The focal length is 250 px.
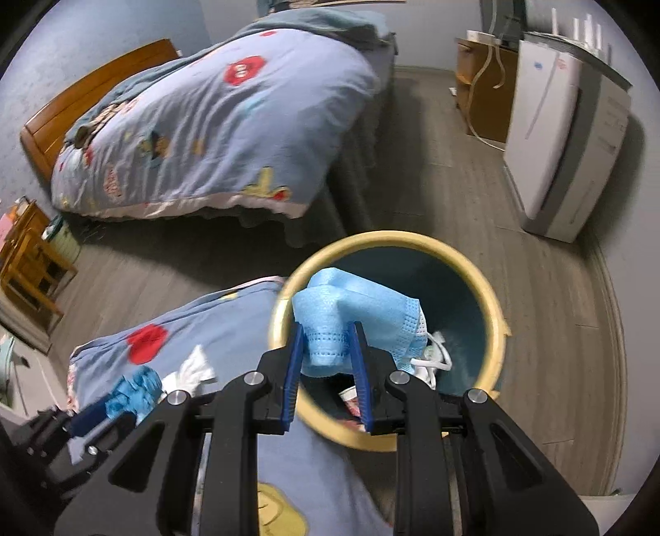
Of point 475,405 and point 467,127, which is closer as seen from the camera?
point 475,405

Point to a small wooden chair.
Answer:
(29, 264)

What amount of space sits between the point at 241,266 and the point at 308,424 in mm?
546

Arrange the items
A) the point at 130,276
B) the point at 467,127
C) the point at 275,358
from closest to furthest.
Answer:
1. the point at 275,358
2. the point at 130,276
3. the point at 467,127

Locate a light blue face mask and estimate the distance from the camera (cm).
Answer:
[355, 313], 12.4 cm

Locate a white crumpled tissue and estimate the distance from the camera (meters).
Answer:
(192,369), 0.275 meters

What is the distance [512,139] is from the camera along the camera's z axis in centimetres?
63.3

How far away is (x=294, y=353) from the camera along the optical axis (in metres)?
0.096

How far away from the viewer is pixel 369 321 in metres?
0.127

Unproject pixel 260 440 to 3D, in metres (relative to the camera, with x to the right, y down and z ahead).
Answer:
(-0.071, 0.185, 0.222)

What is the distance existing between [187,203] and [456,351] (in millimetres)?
564

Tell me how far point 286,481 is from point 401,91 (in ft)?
6.776

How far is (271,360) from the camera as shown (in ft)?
0.299

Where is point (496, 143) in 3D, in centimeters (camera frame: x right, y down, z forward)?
(82.1, -61.0, 90.7)

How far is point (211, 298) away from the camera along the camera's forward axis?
1.114 feet

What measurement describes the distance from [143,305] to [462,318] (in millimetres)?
860

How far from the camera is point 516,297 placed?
49.5cm

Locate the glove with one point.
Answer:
[134, 392]

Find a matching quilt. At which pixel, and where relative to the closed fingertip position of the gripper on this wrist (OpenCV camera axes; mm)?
(231,124), offset (-144, -255, 187)

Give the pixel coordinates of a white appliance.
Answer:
(553, 136)

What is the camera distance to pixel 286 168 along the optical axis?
275 mm

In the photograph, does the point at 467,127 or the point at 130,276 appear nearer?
the point at 130,276

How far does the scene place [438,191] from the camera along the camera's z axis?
0.746 meters
